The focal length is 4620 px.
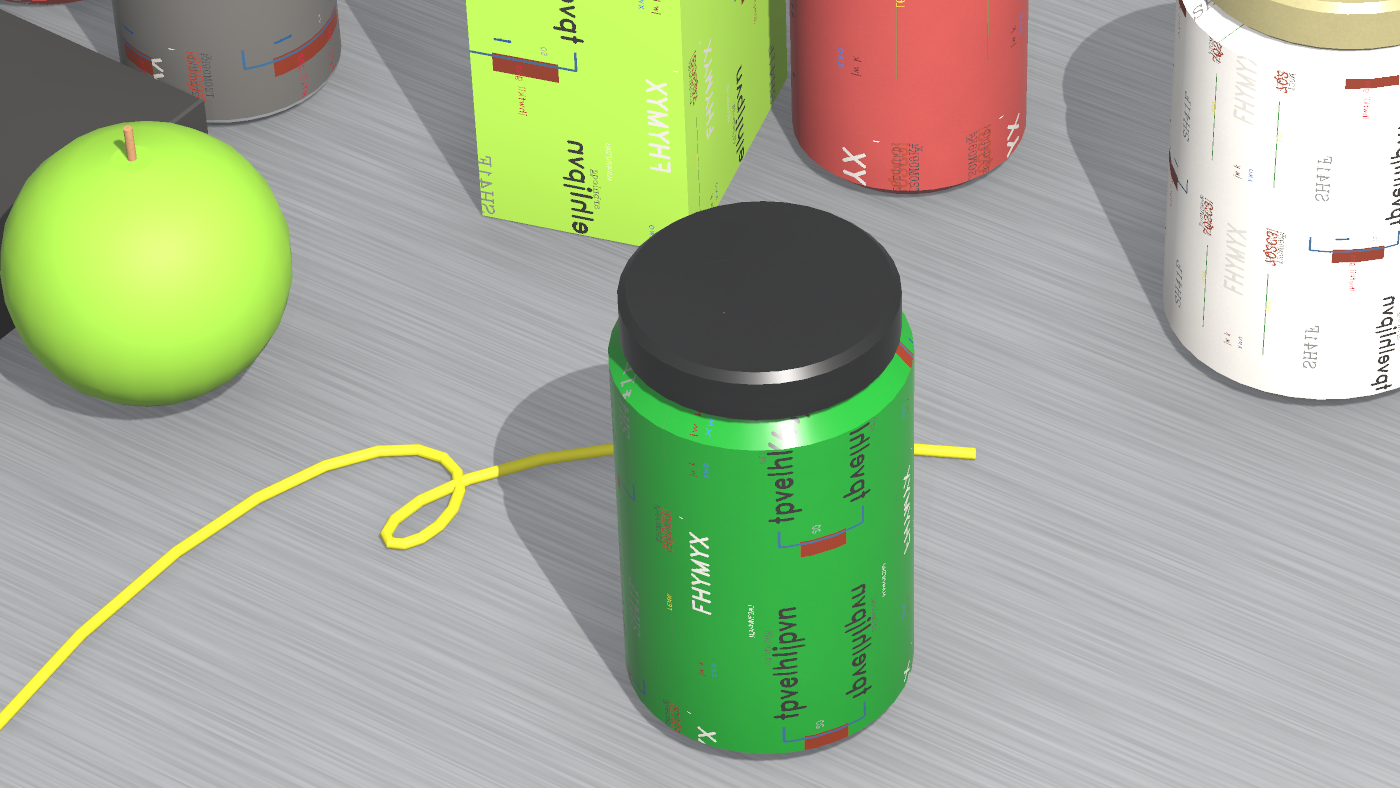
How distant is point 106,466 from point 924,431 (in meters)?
0.222

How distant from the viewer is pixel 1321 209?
1.205 m

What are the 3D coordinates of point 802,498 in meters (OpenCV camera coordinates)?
(0.024, 0.025, 1.098)

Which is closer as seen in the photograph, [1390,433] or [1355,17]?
[1355,17]

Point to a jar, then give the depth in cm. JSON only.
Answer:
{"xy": [764, 476], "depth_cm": 109.2}

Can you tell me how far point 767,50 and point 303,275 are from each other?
0.499 ft

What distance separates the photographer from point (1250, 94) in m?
1.191

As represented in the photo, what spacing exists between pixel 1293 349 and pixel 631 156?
0.195 meters

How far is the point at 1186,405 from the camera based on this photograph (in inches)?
49.46

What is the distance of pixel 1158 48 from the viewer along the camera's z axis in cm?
137.9

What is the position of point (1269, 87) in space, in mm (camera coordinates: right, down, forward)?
(146, -79, 1186)

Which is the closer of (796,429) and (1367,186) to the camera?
(796,429)

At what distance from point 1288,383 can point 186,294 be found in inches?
11.68

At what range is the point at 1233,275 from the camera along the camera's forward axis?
1.232m

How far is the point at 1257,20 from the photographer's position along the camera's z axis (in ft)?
3.870

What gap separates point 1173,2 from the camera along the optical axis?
1396mm

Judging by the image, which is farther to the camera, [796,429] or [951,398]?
[951,398]

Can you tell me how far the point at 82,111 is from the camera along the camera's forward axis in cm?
132.5
